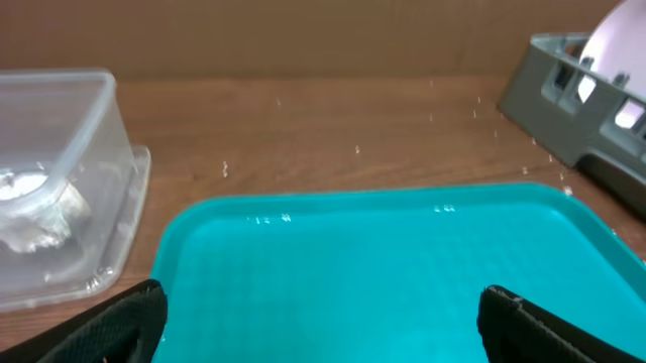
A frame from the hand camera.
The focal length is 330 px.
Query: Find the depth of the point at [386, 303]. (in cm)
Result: Approx. 26.0 cm.
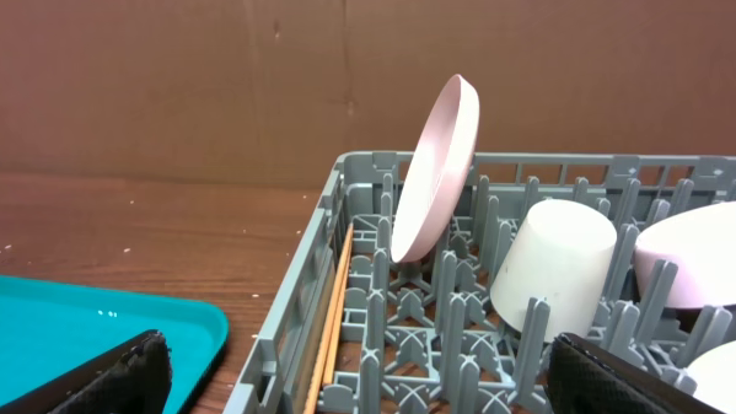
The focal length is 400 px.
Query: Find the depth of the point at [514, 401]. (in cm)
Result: Approx. 28.0 cm.
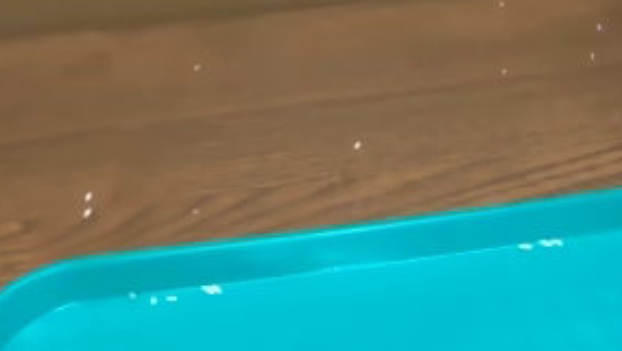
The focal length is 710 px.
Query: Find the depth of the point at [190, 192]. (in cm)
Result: Approx. 40.9 cm.
